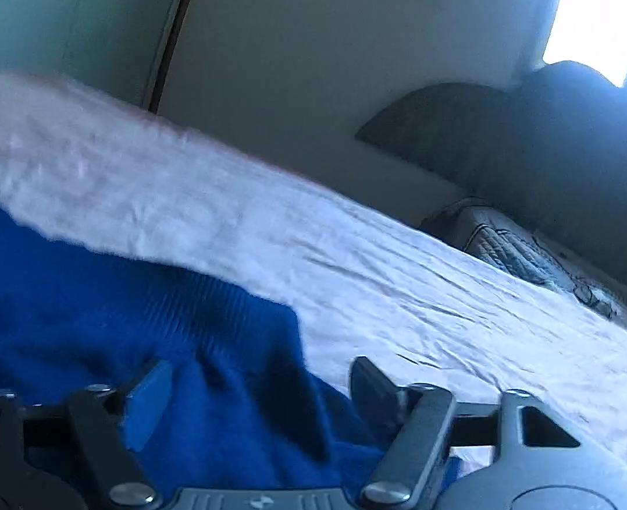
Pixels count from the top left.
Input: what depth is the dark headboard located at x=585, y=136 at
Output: 116 cm.
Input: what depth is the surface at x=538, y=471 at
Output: 6 cm.
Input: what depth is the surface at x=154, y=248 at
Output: 31 cm.
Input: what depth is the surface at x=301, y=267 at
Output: 38 cm.
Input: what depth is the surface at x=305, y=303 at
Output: 33 cm.
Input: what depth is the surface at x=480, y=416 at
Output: 9 cm.
